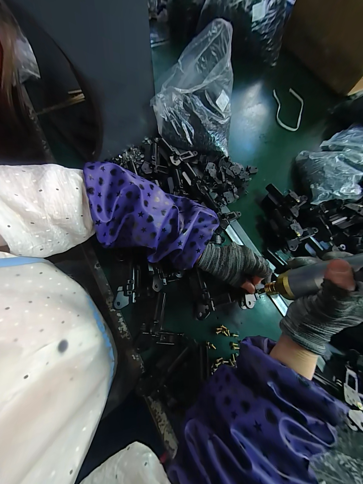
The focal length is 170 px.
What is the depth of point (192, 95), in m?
0.33
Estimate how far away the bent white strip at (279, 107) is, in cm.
53.3
